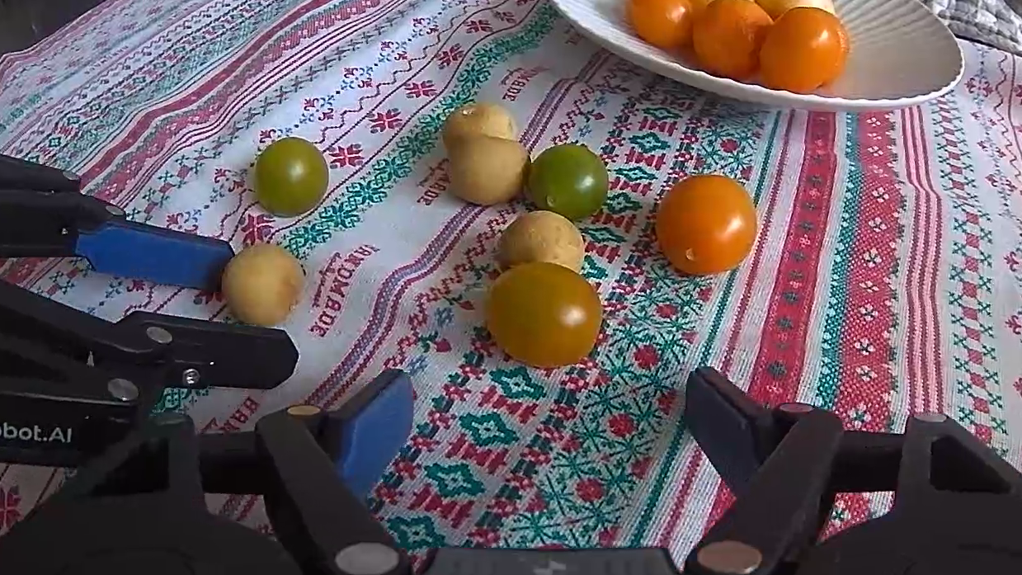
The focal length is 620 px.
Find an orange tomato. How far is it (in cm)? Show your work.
Location: (705, 214)
Endpoints: (656, 225), (757, 225)
Size in pixels = 757 - 656 = 101 px
Physical size ≈ 3.2 cm
Distance from the camera = focal length · physical size / size in pixels = 620 · 3.2 / 101 = 19.6 cm
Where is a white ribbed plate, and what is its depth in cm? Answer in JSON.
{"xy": [906, 58], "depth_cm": 25.7}
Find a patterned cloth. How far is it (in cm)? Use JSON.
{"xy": [934, 259], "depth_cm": 19.2}
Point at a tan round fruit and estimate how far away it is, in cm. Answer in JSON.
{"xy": [261, 281], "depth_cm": 17.3}
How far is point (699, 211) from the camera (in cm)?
18.5
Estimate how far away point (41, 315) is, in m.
0.099
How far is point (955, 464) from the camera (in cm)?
6.9
